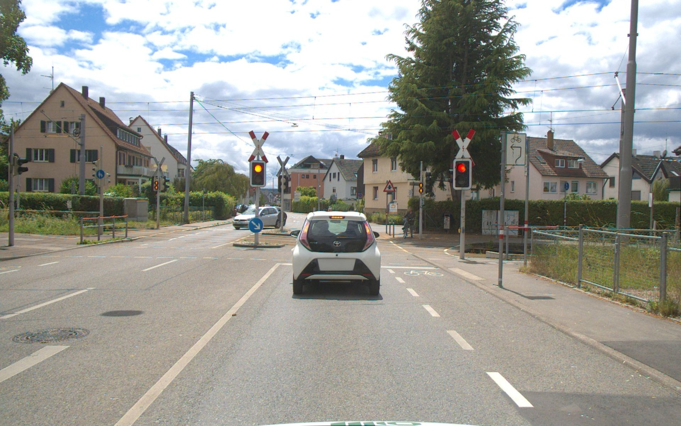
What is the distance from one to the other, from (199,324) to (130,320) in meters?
1.02

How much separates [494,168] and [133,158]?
1845 inches

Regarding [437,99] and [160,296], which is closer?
[160,296]

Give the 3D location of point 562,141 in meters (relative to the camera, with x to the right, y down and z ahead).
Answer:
(26.82, -8.00, 71.15)

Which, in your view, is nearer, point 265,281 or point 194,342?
point 194,342

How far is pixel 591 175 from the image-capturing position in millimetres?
66445

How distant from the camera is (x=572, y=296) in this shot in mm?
10416

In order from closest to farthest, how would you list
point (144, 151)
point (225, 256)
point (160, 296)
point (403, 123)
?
point (160, 296) → point (225, 256) → point (403, 123) → point (144, 151)

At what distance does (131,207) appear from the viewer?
38.8 meters

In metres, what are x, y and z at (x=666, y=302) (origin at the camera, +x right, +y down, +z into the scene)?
(4.74, 1.31, 8.45)

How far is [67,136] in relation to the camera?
191 ft

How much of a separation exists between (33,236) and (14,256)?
975cm

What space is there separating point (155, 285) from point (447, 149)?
2525 cm

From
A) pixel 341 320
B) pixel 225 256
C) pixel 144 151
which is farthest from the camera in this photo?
pixel 144 151

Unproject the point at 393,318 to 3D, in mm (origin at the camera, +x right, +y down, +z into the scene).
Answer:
(690, 1514, 8366)

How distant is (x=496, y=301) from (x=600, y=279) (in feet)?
10.2

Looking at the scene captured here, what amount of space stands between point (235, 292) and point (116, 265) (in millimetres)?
6316

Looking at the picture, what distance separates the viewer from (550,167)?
64717 mm

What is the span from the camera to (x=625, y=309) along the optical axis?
8986 millimetres

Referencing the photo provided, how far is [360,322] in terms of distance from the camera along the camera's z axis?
7904mm

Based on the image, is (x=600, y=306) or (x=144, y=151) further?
(x=144, y=151)

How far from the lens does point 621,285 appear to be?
10324mm

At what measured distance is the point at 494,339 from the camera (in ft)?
22.3
